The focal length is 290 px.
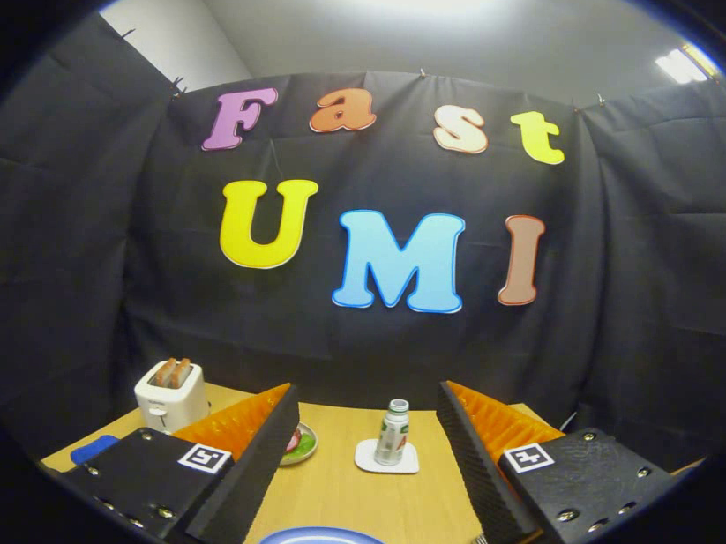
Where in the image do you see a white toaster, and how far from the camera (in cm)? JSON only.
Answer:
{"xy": [171, 397], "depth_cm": 40.4}

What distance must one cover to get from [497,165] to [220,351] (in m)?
1.028

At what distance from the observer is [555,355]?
691 millimetres

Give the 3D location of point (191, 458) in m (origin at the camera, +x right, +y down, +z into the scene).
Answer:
(-0.051, 0.062, 0.055)

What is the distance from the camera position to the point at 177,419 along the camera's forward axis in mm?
401

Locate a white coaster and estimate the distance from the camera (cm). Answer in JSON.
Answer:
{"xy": [408, 461], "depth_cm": 47.3}

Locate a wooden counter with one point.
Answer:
(349,497)

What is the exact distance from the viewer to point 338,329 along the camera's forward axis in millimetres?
743

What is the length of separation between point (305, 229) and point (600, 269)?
2.944 ft

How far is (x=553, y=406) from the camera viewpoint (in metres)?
0.684

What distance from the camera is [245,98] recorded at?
77.6 cm

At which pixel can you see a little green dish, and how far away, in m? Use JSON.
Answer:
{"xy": [304, 446], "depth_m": 0.506}

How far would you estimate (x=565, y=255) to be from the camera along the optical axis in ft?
2.300

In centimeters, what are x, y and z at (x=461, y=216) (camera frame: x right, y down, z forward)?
(26.2, -17.1, 72.7)

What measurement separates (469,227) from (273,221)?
53.2 cm

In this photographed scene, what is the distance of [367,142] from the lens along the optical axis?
746 mm

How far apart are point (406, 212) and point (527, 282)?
0.407 meters

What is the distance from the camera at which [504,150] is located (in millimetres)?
721
